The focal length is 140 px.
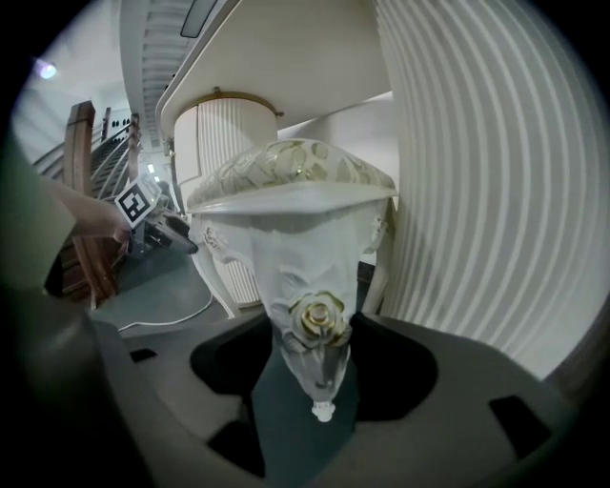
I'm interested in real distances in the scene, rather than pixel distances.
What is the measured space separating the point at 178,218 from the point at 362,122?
659 millimetres

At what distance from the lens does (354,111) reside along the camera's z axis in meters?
0.422

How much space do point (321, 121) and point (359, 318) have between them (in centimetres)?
71.7

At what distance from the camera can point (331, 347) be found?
0.265 feet

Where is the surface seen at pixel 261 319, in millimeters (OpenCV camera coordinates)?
(-28, 47, 78)

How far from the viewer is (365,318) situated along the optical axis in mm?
77

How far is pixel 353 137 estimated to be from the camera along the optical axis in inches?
18.23

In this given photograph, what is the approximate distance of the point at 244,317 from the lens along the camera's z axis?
76 millimetres

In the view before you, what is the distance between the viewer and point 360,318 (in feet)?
0.259

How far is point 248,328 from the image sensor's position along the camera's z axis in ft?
0.215

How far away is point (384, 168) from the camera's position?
0.433 metres

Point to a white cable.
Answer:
(181, 320)

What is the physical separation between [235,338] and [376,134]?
2.021 feet

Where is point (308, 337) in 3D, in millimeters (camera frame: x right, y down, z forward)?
(1, 57, 77)
